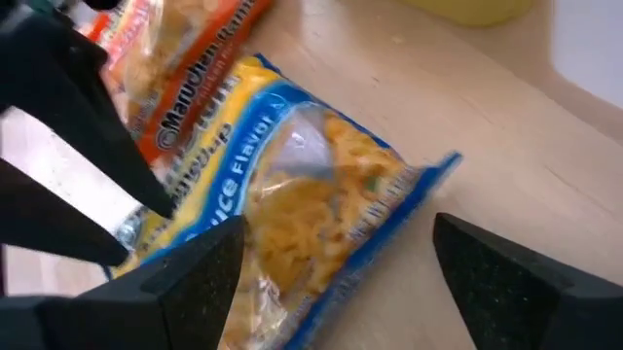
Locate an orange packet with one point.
(x=185, y=67)
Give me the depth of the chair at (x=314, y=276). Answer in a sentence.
I don't see the chair anywhere in the frame.
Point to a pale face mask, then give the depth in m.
I can't spot any pale face mask.
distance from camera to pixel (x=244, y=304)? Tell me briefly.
Roughly 0.106 metres.
